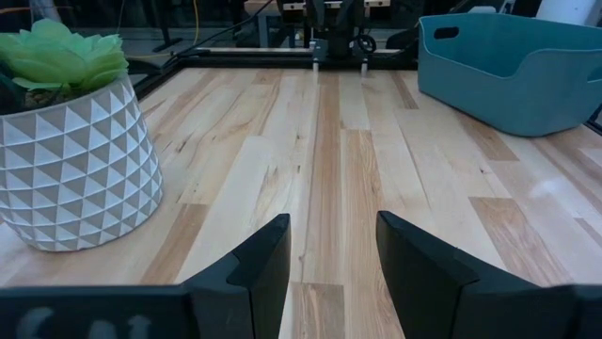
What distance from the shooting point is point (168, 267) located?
0.820 feet

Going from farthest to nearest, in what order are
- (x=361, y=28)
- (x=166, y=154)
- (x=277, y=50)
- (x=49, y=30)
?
(x=277, y=50), (x=361, y=28), (x=166, y=154), (x=49, y=30)

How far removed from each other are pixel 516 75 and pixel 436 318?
0.425 metres

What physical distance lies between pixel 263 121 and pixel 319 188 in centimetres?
18.5

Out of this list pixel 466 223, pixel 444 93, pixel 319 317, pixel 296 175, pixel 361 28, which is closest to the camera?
pixel 319 317

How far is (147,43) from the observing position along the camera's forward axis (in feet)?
14.421

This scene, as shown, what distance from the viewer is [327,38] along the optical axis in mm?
661

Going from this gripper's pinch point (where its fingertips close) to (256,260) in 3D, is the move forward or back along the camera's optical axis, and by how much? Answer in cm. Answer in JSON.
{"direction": "back", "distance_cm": 4.0}

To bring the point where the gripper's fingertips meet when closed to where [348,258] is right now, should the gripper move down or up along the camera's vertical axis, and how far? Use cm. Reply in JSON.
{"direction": "down", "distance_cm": 5.4}

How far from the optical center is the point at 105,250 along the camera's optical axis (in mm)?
266

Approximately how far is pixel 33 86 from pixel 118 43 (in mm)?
75

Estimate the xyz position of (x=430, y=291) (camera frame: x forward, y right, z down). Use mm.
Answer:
(69, 29, 27)

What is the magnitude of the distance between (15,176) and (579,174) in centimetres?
54.6

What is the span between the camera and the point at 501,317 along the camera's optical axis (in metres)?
0.047

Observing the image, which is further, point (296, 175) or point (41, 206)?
point (296, 175)

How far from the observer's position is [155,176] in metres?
0.300

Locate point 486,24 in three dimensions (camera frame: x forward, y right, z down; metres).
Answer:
(0.568, 0.345, -0.278)

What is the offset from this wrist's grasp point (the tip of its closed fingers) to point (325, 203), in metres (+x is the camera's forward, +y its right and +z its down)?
(0.206, 0.013, 0.014)

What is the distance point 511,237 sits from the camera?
0.275m

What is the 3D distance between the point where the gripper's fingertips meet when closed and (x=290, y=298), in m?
0.141

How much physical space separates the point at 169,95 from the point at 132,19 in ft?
16.498

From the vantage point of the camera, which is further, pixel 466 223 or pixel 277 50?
pixel 277 50

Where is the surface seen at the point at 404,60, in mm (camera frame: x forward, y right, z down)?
(684, 228, -251)

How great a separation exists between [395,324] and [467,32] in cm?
58.4

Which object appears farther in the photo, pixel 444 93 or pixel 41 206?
pixel 444 93

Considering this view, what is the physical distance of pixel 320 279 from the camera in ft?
0.792

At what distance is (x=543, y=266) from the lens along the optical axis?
248mm
